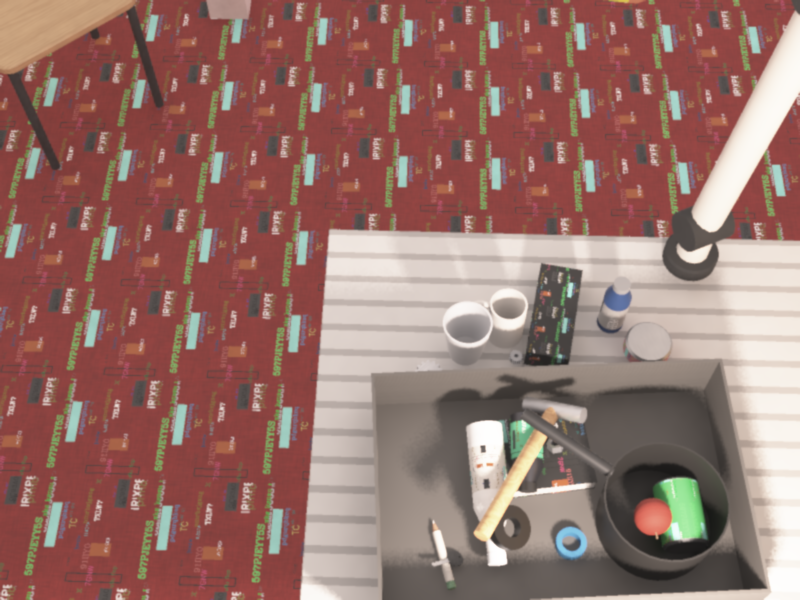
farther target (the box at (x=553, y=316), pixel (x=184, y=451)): pixel (x=184, y=451)
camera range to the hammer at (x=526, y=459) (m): 1.78
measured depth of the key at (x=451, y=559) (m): 1.79
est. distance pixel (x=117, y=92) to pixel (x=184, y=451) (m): 1.27
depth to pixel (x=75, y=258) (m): 3.17
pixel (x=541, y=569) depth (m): 1.80
